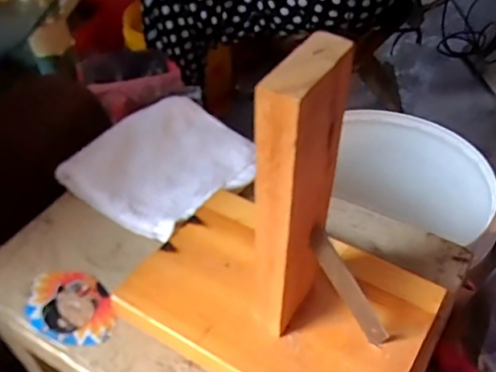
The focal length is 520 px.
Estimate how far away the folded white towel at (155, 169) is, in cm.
49.8
